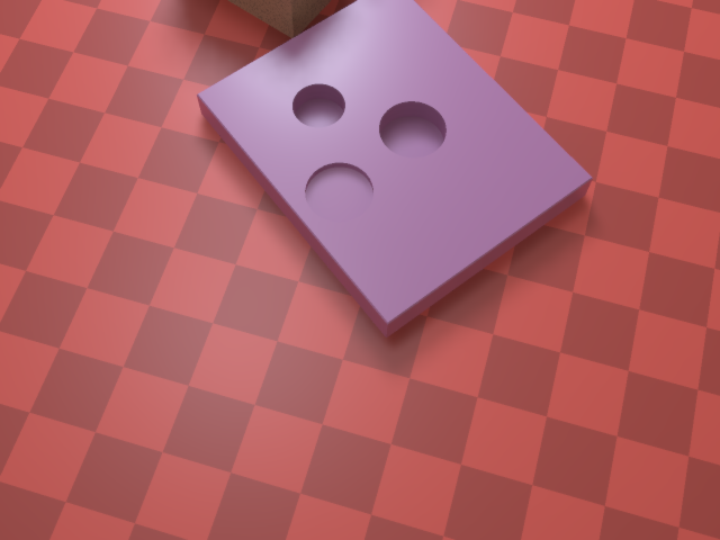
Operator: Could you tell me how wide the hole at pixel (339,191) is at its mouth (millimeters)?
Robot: 27 mm
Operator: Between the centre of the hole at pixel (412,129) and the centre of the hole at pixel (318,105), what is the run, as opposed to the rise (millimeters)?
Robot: 39 mm
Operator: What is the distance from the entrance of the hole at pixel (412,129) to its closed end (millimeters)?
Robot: 10 mm
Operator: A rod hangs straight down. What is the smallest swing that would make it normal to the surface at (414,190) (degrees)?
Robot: 0°
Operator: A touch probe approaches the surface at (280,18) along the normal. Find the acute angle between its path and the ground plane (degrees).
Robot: 0°
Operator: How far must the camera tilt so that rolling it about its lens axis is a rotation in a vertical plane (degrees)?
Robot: 65°
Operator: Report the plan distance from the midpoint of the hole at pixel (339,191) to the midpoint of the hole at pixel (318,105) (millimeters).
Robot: 41 mm
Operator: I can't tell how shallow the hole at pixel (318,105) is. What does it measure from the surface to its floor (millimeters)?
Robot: 10 mm
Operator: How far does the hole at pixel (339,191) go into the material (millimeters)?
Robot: 3 mm
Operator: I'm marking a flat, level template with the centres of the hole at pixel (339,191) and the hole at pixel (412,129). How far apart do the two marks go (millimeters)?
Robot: 41 mm
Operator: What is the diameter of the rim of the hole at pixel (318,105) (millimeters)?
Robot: 22 mm
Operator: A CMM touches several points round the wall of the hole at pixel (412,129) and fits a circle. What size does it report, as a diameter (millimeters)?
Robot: 27 mm
